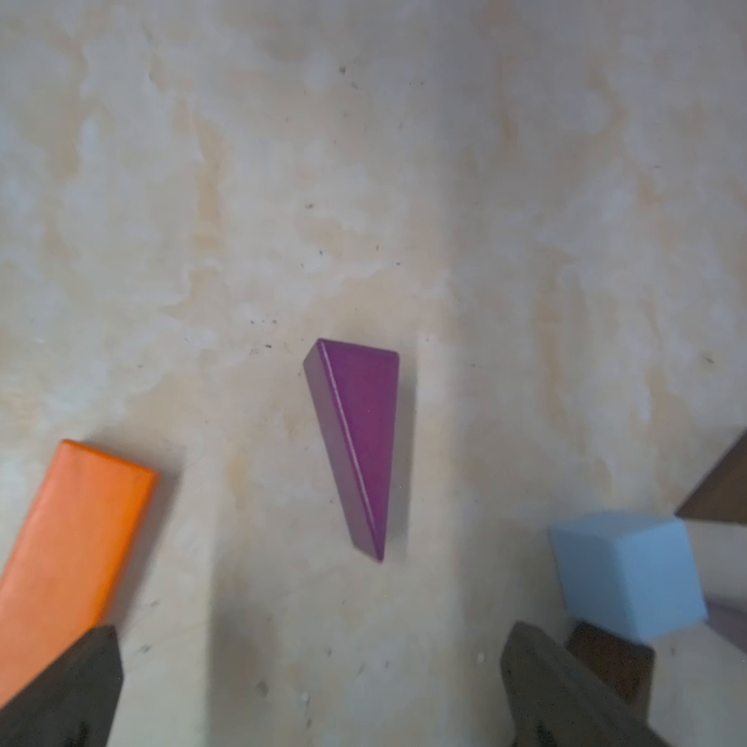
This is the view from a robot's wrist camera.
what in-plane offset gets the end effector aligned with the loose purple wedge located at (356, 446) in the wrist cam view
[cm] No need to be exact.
Right 1 centimeter; up 2 centimeters.

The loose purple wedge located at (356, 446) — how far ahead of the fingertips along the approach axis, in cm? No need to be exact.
5 centimeters.

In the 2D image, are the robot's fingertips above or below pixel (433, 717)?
The robot's fingertips appear above pixel (433, 717) in the 2D image.

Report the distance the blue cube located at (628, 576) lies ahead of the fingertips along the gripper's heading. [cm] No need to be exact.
3 centimeters.

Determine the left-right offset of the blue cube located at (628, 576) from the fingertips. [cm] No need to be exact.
Right 10 centimeters.

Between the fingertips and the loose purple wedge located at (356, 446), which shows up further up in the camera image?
In the camera image, the loose purple wedge located at (356, 446) appears further up.

